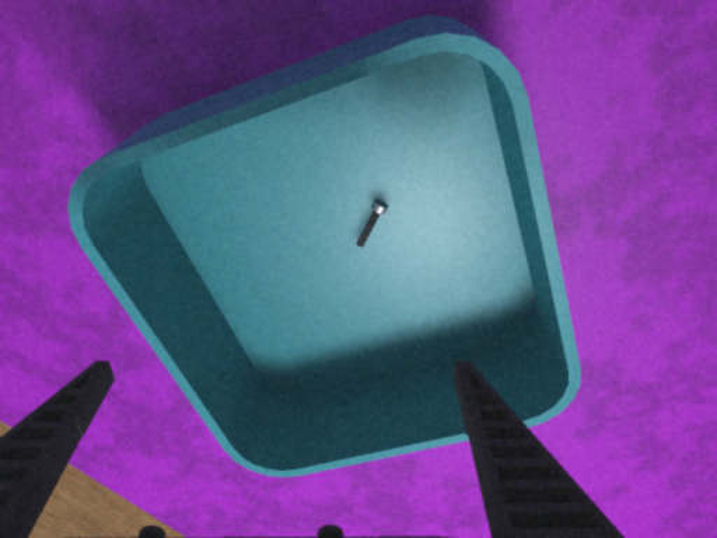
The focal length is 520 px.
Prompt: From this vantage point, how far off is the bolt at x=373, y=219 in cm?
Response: 24.9

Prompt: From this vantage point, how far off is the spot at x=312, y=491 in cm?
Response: 36.9

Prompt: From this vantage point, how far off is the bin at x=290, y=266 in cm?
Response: 27.1

